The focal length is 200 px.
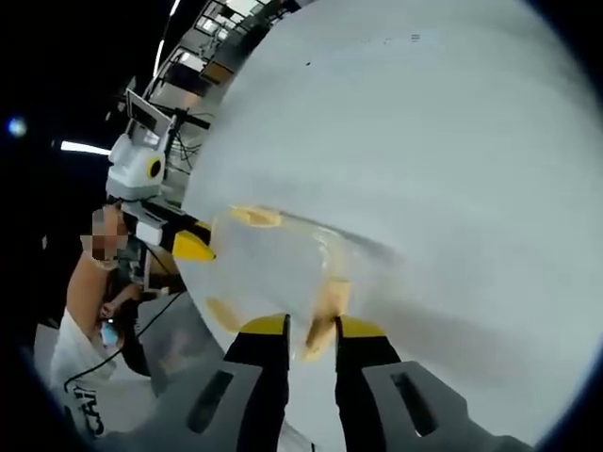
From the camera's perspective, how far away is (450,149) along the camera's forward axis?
0.453 ft

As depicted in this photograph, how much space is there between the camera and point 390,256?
16.5 centimetres

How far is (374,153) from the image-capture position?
0.190 m

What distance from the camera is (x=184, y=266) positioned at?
51.4 centimetres

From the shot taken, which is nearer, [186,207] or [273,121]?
[273,121]

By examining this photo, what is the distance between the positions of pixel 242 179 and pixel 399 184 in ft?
0.918

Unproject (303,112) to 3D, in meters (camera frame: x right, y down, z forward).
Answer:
(-0.008, -0.184, 0.275)

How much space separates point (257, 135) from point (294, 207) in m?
0.204

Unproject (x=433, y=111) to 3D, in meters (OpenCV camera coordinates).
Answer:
(0.129, -0.122, 0.149)

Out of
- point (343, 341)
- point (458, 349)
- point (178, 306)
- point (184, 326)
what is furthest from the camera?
point (178, 306)

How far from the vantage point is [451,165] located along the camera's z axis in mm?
137

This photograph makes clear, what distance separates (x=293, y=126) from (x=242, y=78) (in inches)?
21.15

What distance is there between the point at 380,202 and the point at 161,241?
0.229 m

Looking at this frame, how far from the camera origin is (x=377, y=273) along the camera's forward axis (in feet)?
0.557

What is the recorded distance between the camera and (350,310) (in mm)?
179

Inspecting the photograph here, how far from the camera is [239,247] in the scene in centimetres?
31.4

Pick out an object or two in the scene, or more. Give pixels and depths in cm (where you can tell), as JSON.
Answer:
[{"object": "person", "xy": [80, 330]}, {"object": "container", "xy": [273, 268], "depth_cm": 25.5}, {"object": "yellow latch", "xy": [327, 304]}]

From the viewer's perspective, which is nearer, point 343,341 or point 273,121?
point 343,341
